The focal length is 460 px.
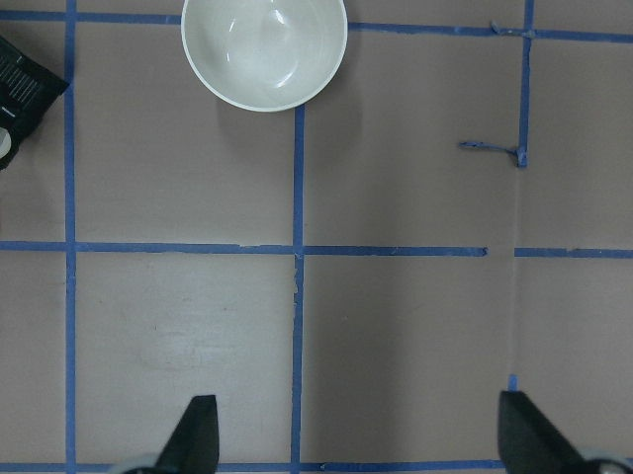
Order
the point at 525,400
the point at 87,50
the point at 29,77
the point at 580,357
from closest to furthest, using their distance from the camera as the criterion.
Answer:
the point at 525,400
the point at 29,77
the point at 87,50
the point at 580,357

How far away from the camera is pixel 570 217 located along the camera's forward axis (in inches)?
19.98

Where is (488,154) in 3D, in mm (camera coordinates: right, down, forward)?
(184, -92, 501)

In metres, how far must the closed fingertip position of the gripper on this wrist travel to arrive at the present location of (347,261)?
0.340

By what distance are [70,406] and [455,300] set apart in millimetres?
430

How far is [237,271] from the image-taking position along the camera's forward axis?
0.493m

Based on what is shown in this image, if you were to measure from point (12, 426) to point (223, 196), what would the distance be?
1.094 feet

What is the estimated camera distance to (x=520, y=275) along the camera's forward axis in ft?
1.662

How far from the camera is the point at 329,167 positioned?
0.494 meters

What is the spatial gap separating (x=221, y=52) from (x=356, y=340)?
1.106 ft

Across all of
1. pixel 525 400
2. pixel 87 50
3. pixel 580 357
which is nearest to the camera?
pixel 525 400

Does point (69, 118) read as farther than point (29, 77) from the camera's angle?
Yes

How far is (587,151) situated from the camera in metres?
0.506

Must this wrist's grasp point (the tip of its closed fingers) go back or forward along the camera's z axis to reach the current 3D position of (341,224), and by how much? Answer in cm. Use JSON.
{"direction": "forward", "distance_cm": 33.6}

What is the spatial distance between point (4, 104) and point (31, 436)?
347 millimetres

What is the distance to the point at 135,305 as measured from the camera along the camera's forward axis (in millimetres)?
489

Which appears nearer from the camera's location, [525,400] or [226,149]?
[525,400]

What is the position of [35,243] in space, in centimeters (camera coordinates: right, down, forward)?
(-29.9, 0.5, 48.2)

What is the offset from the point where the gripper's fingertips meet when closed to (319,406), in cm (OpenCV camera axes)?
(-1.2, 12.6, 34.2)

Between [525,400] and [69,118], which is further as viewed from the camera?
[69,118]

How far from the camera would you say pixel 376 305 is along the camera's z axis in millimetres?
501

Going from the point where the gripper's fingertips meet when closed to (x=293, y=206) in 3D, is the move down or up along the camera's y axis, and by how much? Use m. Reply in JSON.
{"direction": "up", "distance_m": 0.092}

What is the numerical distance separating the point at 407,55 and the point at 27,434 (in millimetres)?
577

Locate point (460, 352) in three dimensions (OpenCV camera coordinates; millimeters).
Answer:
(156, 125, 507)

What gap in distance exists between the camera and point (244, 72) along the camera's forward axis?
0.483 metres

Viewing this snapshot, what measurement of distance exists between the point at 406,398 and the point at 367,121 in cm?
30.6

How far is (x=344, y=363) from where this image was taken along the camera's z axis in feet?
1.647
